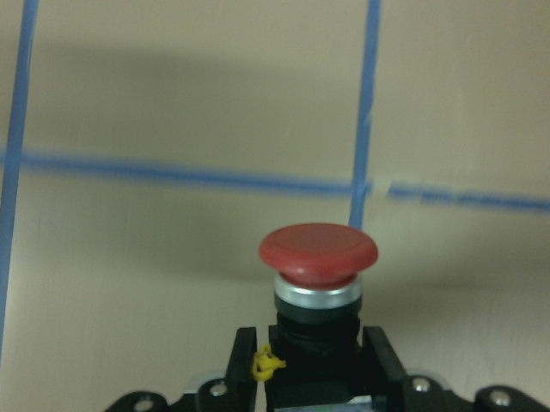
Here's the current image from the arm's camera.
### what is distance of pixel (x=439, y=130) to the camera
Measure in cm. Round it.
About 29 centimeters.

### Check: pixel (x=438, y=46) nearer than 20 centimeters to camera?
No.

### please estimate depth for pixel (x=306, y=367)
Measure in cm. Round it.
About 15 centimeters.

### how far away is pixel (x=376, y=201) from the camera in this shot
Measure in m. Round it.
About 0.29 meters.

